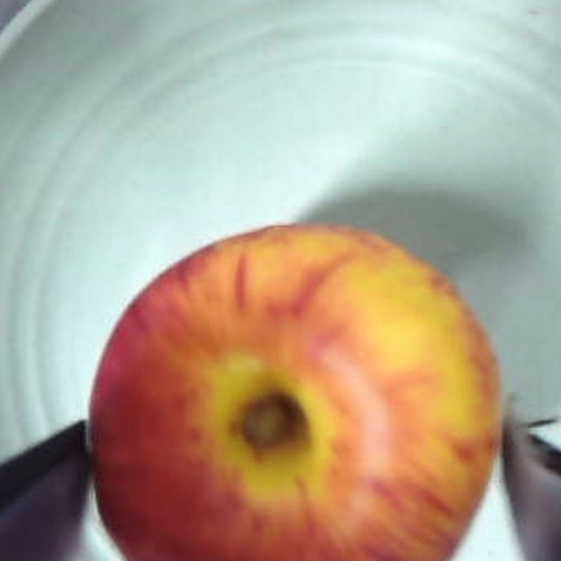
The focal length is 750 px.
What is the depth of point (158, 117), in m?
0.169
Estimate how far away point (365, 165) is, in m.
0.165
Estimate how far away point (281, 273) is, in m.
0.112
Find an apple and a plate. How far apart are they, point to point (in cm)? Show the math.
Apple: pixel (297, 407), depth ~ 11.3 cm
Plate: pixel (478, 82), depth ~ 15.6 cm
Gap in the image plane ~ 7.2 cm
Depth gap = 15.6 - 11.3 = 4.3 cm
Distance = sqrt(gap in the image plane**2 + depth gap**2) = sqrt(7.2**2 + 4.3**2) = 8.4 cm
